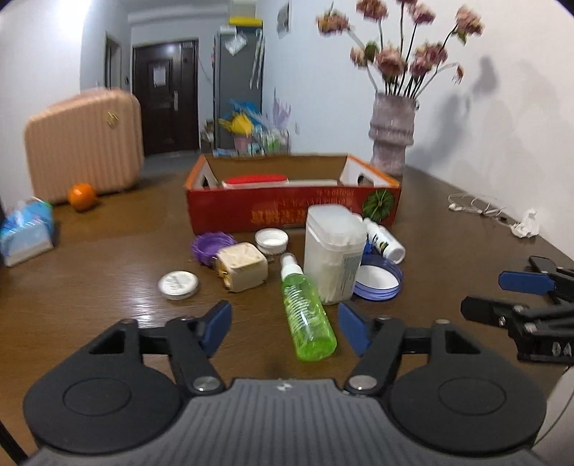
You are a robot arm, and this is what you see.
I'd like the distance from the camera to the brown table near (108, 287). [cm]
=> 26.4 centimetres.
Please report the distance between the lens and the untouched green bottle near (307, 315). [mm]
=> 208 millimetres.
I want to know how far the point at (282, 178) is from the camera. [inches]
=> 20.9 inches.
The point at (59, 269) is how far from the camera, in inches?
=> 11.0 inches.
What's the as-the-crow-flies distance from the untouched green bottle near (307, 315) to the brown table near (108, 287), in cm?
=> 23.5 centimetres.
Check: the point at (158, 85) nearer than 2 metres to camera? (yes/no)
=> No.
